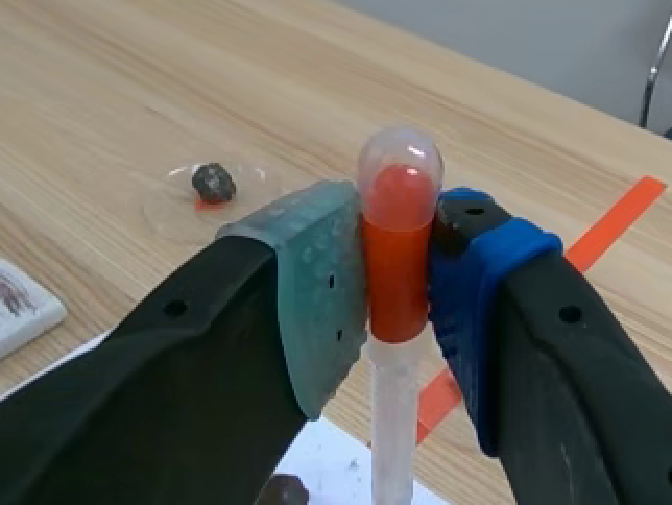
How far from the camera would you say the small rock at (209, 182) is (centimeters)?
approx. 56.7 centimeters

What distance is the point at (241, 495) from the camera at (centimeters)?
approx. 9.6 centimeters

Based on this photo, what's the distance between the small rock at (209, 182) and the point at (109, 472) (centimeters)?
approx. 50.1 centimeters

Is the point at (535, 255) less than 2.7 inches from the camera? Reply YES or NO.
NO

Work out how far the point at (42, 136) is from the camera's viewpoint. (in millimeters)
approx. 639 millimeters

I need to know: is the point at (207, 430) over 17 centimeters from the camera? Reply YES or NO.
NO

